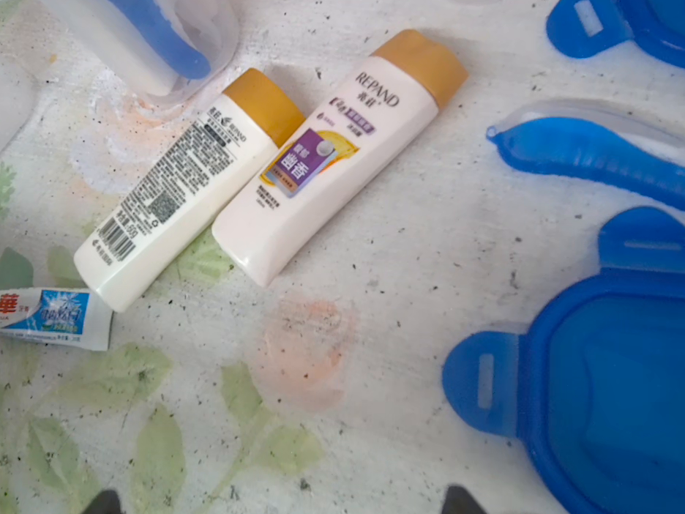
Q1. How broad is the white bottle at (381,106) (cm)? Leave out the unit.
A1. 3.5

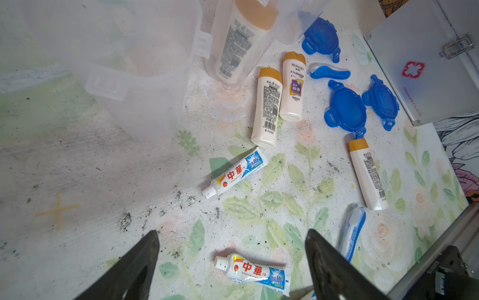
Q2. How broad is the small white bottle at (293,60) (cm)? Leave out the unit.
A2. 3.3

